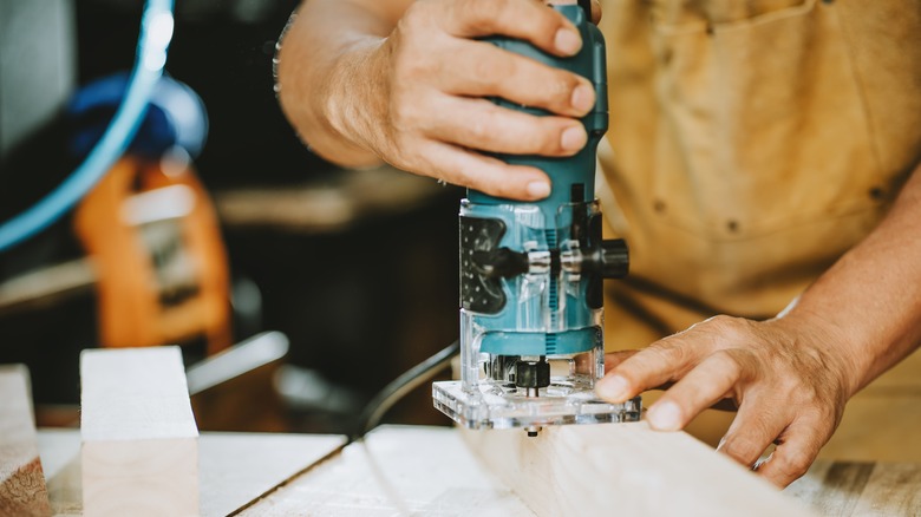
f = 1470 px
Prompt: How big is the clear acrylic router base along its longest side? In centimetres, please. Roughly is fine.
Response: 10 centimeters

Prompt: how far away is the clear acrylic router base from the camera in this shot
In centimetres, please. Roughly is fine.
Response: 71 centimeters

